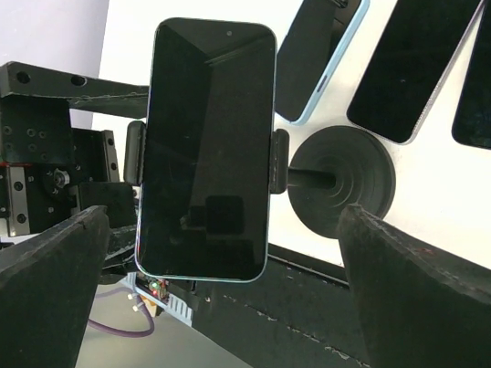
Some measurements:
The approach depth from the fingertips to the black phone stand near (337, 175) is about 0.15 m.
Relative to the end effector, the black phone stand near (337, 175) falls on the right.
